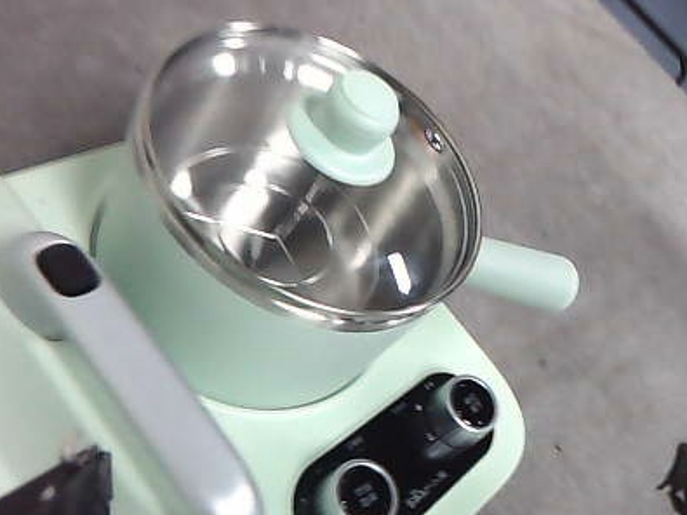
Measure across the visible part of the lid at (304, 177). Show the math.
Real size ~ 15.2 cm
Opposite edges: (163, 67), (450, 290)
Apparent size = sqrt((450 - 163)**2 + (290 - 67)**2) = 363 px
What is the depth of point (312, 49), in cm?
38.2
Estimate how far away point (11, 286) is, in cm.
29.1
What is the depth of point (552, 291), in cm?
42.1
